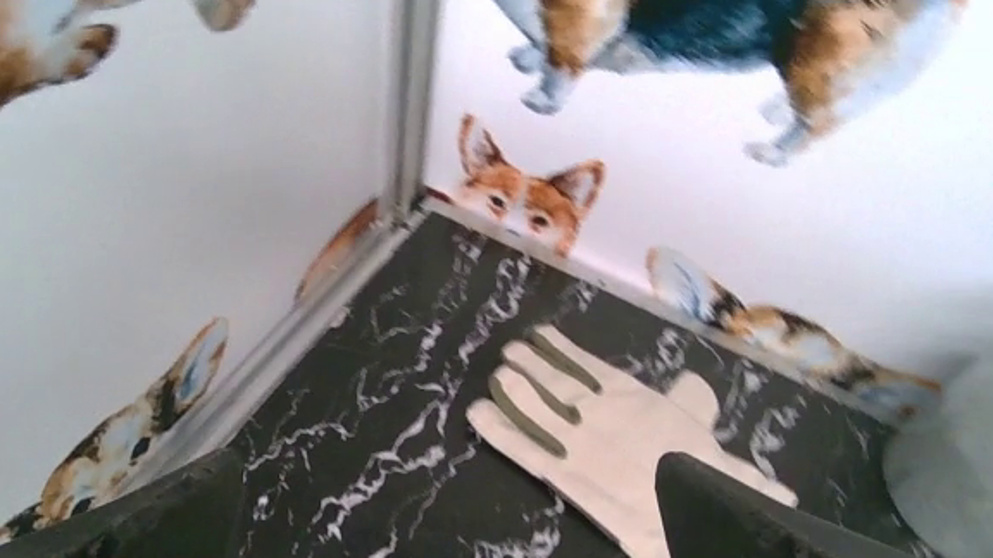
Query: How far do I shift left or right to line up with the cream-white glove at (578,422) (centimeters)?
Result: 10.0 cm to the right or so.
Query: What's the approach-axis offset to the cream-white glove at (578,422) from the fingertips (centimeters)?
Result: 24.5 cm more.
